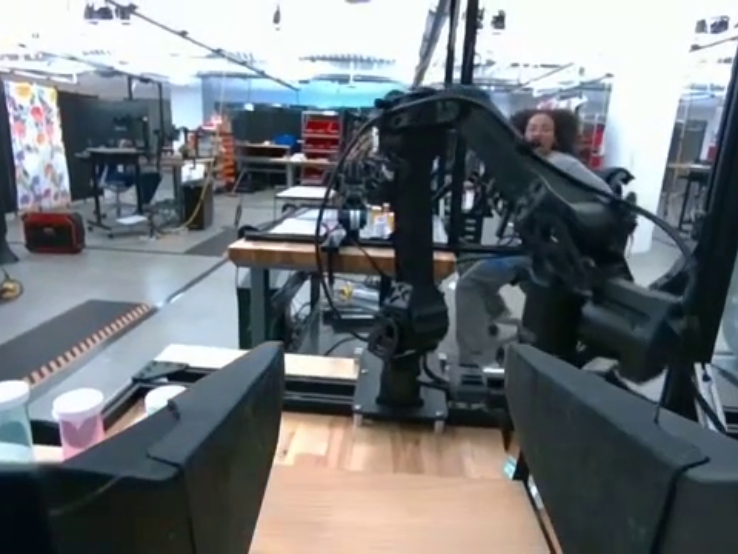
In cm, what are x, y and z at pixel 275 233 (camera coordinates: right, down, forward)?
(-35.2, -16.5, 187.5)

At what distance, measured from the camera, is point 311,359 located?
32.86 inches

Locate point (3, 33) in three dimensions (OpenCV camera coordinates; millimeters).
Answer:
(-3682, -2457, 4909)

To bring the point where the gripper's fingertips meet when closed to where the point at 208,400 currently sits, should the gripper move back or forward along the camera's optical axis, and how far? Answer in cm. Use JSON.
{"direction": "back", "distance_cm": 3.5}

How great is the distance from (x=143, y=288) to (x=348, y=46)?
3199 millimetres

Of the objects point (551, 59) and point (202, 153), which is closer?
point (551, 59)

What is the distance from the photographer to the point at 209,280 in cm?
402.7

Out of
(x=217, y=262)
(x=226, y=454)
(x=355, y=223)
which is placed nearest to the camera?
(x=226, y=454)

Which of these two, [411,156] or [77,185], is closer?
[411,156]

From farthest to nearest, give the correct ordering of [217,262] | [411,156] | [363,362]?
[217,262], [363,362], [411,156]

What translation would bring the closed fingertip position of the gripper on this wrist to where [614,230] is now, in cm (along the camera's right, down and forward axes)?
(21.5, -6.3, 34.6)

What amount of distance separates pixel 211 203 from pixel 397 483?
18.344 feet

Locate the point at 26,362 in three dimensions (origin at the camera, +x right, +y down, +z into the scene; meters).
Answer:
(-1.803, 0.449, 2.560)

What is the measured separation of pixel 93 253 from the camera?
15.209 feet

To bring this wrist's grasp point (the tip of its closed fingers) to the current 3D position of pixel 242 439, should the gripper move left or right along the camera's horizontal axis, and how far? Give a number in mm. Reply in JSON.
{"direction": "left", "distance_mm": 27}

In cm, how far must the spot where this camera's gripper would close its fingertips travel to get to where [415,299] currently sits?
53.1

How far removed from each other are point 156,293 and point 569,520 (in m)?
3.95

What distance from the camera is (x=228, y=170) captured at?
18.047 feet

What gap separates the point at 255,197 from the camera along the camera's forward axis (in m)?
5.52

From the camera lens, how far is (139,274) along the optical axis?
4063 millimetres

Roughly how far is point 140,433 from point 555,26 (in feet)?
17.41

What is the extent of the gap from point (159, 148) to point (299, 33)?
1913 mm

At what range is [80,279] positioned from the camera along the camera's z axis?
387.7 cm

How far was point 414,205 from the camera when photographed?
614mm

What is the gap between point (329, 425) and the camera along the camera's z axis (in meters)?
0.65

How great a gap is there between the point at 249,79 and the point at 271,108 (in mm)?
384

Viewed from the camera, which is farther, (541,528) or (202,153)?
(202,153)
